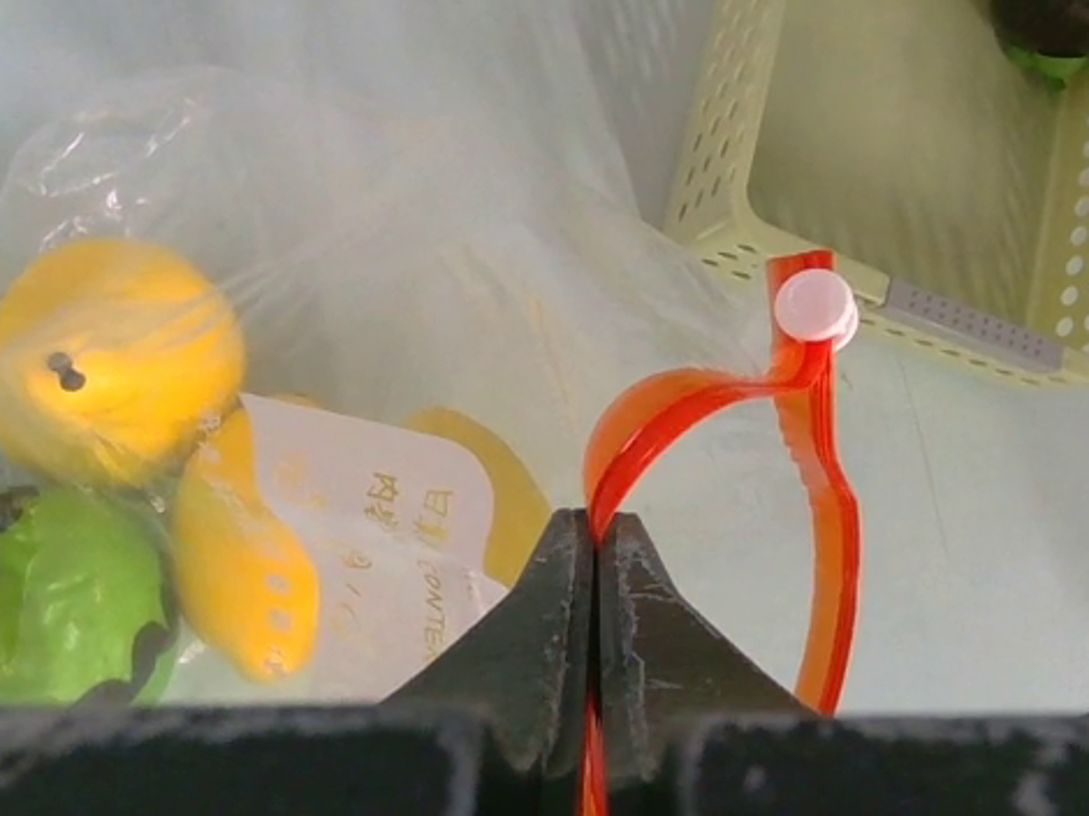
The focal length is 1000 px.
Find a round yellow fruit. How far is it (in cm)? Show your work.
Position in the image: (110, 344)
Edges: (9, 457), (196, 270)
Apparent size = √((196 − 9)² + (457 − 270)²) = 264 px
True size ≈ 7.2 cm
Depth = focal length × true size ÷ apparent size = 1000 × 7.2 ÷ 264 = 27.3 cm
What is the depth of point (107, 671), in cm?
25.5
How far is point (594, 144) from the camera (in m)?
0.396
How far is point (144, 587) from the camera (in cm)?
26.6
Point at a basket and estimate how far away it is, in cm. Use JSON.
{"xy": [997, 193], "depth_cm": 46.4}
